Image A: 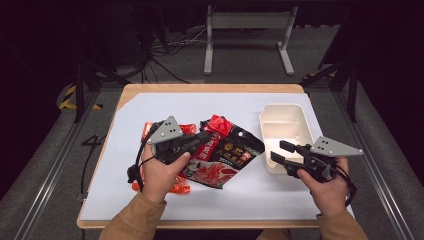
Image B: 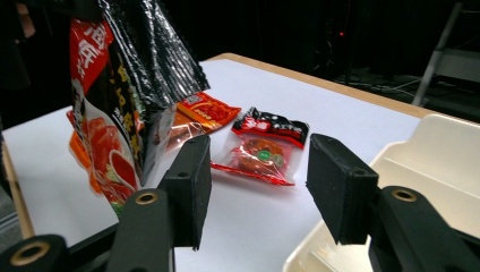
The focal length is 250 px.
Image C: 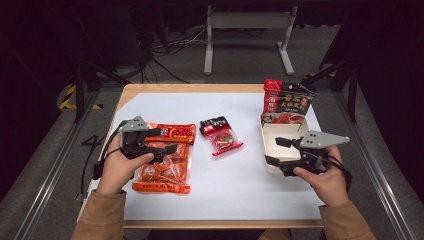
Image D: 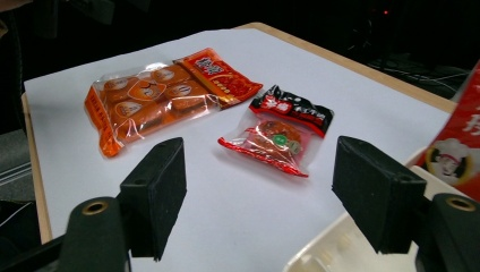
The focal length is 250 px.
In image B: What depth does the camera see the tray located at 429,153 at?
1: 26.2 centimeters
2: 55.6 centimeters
1
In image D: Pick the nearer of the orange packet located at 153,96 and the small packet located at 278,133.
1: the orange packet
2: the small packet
2
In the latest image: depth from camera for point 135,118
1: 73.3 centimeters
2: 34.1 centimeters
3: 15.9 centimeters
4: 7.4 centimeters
2
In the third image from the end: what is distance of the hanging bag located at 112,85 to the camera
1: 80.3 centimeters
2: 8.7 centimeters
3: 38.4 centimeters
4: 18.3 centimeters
4
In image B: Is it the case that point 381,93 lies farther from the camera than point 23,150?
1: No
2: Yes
2
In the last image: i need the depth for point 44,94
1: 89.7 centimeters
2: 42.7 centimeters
2
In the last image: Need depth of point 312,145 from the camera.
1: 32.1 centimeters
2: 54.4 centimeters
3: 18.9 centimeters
1
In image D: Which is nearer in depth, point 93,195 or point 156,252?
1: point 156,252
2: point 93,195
1
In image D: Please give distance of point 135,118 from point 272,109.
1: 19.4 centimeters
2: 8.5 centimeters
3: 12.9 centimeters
1
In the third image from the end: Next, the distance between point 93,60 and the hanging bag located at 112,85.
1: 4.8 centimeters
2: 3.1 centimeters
2
